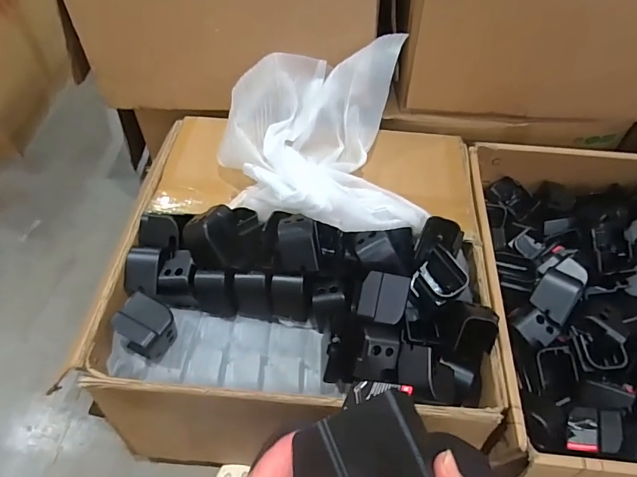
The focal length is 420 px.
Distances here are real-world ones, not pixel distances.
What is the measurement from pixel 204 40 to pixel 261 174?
14.19 inches

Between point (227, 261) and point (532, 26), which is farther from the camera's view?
point (532, 26)

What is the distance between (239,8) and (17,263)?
786 mm

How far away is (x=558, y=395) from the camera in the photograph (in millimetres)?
667

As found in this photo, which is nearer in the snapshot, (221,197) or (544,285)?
(544,285)

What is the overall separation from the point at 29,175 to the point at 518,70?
1.230m

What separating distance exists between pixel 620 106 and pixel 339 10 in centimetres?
59.8

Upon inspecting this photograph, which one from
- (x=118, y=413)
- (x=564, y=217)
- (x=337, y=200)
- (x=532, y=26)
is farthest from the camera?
(x=564, y=217)

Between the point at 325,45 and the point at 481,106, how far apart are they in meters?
0.338

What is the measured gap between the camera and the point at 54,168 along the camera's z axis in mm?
1181

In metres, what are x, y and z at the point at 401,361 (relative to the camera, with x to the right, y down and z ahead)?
(0.113, 0.167, 0.577)

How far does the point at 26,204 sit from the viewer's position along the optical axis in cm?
108.9

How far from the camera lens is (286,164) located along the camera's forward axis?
1.999 ft

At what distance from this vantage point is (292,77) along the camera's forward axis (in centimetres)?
80.1

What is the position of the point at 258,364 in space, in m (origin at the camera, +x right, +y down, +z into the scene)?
(-0.092, 0.192, 0.641)

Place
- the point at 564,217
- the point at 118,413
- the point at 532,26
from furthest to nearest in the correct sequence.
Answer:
the point at 564,217 → the point at 532,26 → the point at 118,413

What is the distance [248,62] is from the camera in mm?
822

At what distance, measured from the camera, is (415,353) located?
56.5cm

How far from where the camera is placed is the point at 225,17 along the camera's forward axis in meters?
0.754

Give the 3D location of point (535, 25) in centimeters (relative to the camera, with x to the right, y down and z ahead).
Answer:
(37.9, -37.3, 74.0)

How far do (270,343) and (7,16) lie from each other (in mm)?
1179

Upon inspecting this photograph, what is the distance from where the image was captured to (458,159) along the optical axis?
0.809 metres

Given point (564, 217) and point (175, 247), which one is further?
point (564, 217)
